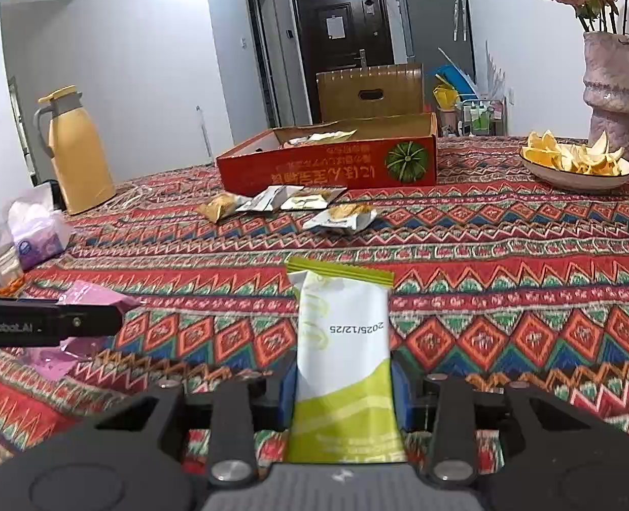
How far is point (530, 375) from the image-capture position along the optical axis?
0.186 m

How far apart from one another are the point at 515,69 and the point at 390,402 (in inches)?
75.96

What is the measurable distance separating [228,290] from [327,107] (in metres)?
1.147

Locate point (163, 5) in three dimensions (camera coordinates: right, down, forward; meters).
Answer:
(-1.294, -2.075, 2.451)

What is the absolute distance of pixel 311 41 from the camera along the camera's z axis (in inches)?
169.77

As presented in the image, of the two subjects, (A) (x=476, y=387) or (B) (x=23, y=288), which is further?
(B) (x=23, y=288)

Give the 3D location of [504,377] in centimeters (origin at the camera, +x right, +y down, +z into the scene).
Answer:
(10.9, 7.0, 19.1)

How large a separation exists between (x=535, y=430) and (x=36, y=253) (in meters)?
0.701

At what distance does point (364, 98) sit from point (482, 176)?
92.4cm

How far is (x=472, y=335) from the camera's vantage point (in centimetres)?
22.9

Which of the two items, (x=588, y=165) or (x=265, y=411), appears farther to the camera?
(x=588, y=165)

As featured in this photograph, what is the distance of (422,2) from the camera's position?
2.452 metres

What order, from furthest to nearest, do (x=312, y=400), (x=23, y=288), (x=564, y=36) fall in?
(x=564, y=36) > (x=23, y=288) > (x=312, y=400)

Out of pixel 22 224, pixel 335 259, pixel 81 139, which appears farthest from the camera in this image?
pixel 81 139

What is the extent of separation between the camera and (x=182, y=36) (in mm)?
2574

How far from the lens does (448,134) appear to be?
94.17 inches

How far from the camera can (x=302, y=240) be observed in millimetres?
405

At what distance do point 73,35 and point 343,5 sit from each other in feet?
10.394

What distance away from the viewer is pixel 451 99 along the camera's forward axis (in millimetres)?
2403

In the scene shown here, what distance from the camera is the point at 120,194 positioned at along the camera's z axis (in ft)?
2.736

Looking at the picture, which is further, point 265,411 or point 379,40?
point 379,40

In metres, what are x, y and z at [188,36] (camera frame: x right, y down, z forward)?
(-1.043, -1.767, 2.564)

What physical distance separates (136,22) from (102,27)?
1.416ft
